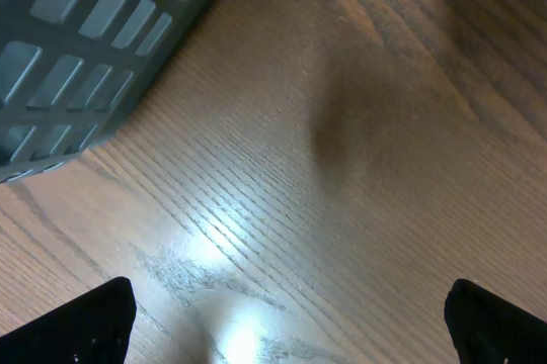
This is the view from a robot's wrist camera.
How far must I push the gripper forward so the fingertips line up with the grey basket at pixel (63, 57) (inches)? Approx. 2.5 in.
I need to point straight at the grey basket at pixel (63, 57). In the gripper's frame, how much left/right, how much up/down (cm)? You'd move 8.6 cm to the left and 6.1 cm up.
